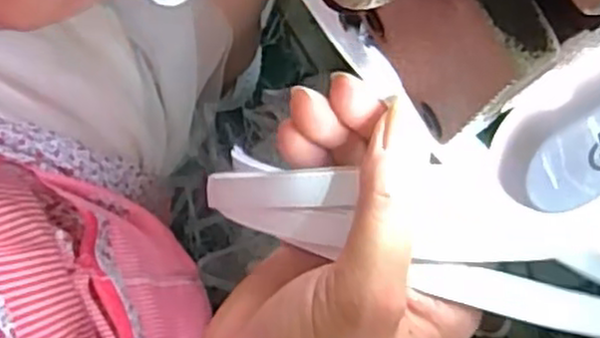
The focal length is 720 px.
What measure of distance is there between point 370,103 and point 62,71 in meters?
0.342

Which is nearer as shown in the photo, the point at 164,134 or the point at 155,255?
the point at 155,255

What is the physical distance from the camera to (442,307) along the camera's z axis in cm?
24.7

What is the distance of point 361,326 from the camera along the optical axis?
22.1cm

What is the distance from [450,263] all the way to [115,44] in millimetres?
362

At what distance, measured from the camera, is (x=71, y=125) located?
20.47 inches

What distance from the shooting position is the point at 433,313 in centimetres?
24.5

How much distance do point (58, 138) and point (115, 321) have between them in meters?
0.163

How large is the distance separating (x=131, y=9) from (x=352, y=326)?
15.40 inches

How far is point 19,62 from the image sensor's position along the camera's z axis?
0.515 m

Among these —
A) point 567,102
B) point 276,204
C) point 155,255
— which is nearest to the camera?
point 567,102

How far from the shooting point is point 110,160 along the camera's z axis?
53.4 centimetres

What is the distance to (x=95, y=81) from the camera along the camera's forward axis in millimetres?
526

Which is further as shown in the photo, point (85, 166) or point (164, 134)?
point (164, 134)

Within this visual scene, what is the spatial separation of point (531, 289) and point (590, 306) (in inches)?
1.10

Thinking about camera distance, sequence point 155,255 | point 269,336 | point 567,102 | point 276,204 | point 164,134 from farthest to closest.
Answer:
point 164,134, point 155,255, point 276,204, point 269,336, point 567,102

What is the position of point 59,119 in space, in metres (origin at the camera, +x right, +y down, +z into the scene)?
(-0.170, -0.035, 0.516)

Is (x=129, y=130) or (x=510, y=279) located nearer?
(x=510, y=279)

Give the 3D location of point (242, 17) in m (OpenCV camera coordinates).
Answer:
(-0.047, -0.126, 0.599)

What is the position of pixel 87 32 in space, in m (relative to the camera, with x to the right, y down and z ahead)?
(-0.154, -0.099, 0.527)

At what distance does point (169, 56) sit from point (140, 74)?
1.40 inches

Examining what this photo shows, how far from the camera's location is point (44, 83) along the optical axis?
1.693 ft

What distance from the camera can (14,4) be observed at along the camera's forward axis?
0.893ft
